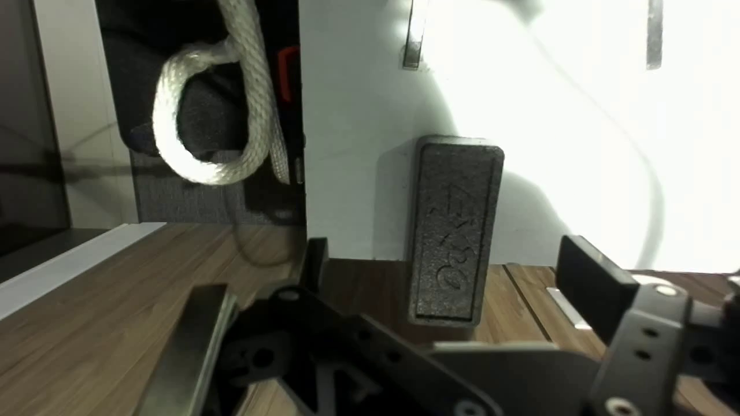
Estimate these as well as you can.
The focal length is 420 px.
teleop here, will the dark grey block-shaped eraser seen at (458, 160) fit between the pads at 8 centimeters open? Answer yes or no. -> Yes.
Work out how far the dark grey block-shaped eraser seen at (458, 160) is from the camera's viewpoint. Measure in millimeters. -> It's 254 millimeters away.
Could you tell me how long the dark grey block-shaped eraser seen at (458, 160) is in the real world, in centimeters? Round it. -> Maybe 13 centimeters.
